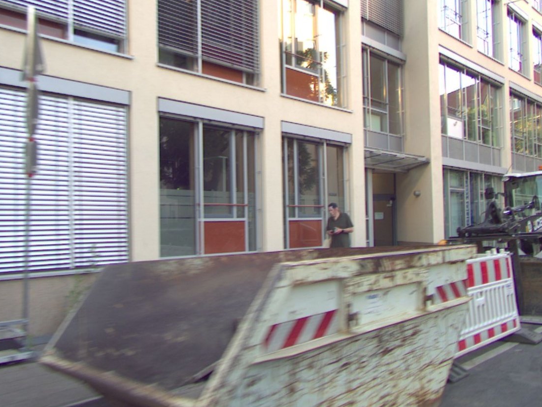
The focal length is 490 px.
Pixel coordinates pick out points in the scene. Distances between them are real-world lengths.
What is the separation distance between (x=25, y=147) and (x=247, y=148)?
443 cm

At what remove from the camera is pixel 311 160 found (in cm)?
1311

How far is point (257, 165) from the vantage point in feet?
32.2

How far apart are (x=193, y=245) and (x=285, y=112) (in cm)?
343

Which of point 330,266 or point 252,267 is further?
point 330,266

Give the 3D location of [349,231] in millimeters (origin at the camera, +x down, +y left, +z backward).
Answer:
(542, -1538, -10204)

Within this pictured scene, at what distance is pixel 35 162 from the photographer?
6.30 meters

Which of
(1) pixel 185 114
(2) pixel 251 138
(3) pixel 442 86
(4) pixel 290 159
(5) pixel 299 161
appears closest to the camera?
(1) pixel 185 114

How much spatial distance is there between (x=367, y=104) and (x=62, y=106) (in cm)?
1019

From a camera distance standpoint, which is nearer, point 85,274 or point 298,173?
point 85,274

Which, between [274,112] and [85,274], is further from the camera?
[274,112]

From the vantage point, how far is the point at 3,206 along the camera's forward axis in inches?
235

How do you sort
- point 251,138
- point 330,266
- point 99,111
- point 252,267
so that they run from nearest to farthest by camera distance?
point 252,267 < point 330,266 < point 99,111 < point 251,138

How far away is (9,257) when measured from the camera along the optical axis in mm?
6012

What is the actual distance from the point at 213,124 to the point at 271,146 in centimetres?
145

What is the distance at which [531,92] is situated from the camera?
22.4 m

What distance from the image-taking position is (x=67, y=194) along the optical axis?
665 cm

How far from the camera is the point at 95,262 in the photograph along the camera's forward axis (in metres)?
7.04

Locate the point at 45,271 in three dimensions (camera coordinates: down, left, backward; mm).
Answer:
(891, 3046, -6242)

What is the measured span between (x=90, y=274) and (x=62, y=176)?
55.7 inches

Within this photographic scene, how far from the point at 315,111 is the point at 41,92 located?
6.17 m

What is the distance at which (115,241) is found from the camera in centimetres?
721

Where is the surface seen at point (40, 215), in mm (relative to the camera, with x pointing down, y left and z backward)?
(156, 3166, -6358)
